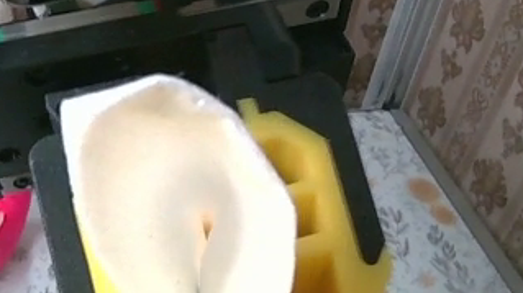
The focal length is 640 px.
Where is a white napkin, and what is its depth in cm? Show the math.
Position in the image: (166, 167)
Edge pixels: (110, 281), (274, 172)
Apparent span = sqrt((274 - 110)^2 + (281 - 172)^2) = 197 px
Physical span ≈ 2.1 cm
Distance from the camera = focal length * physical span / apparent span = 640 * 2.1 / 197 = 6.8 cm
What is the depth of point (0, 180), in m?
0.16
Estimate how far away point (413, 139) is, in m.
0.84
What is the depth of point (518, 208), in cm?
70.2
